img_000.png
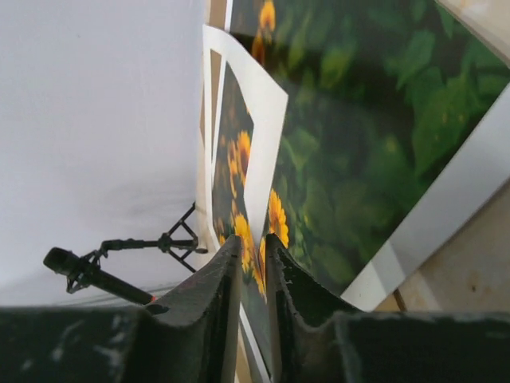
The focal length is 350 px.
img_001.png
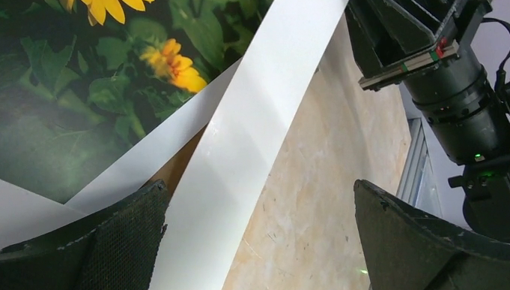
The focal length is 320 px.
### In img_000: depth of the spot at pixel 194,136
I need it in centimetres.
63.8 cm.

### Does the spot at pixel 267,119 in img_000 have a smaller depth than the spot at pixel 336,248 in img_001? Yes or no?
Yes.

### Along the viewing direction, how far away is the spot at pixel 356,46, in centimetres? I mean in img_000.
14.1 cm.

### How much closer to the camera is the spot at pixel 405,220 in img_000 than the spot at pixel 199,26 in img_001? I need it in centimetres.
5.8 cm.

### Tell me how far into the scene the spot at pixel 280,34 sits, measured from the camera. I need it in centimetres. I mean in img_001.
19.9 cm.

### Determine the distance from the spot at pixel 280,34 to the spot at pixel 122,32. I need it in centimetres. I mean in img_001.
9.5 cm.

